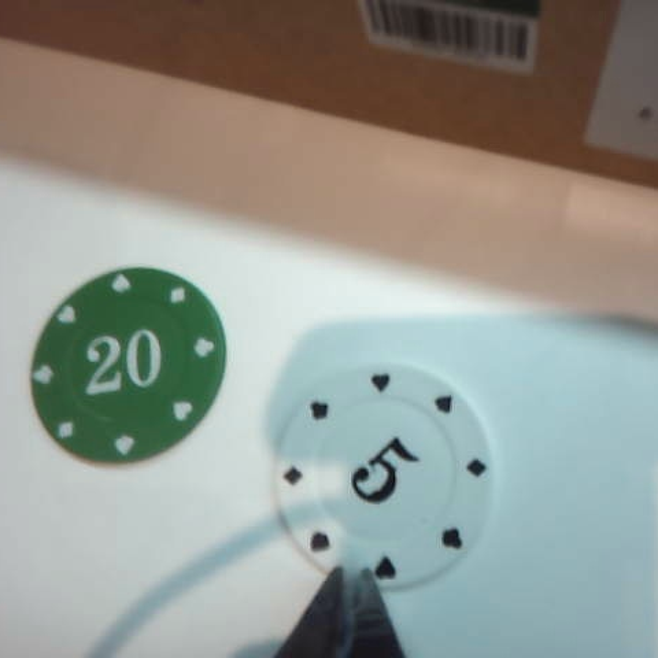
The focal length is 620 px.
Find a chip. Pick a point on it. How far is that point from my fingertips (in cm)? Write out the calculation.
Where the fingertips would meet: pixel (351, 569), depth ≈ 9.6 cm
Chip: pixel (129, 359), depth ≈ 12.3 cm
Forward = object depth − fingertip depth = 12.3 − 9.6 = 2.7 cm
Right of the fingertips ≈ -4.6 cm
Down from the fingertips ≈ -3.1 cm
Distance = √(forward² + right² + down²) = √(2.7² + (-4.6)² + (-3.1)²) = 6.2 cm
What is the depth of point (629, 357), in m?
0.112
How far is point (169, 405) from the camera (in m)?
0.119
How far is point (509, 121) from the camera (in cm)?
11.9
